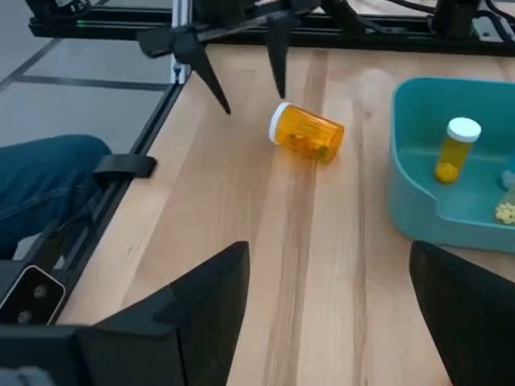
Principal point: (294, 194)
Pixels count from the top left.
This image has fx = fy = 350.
[request] With the camera at the origin and axes x right, y up, z backward, what are the coordinates of the orange medicine bottle in cm?
[reply] (1.4, 6.0, -34.7)
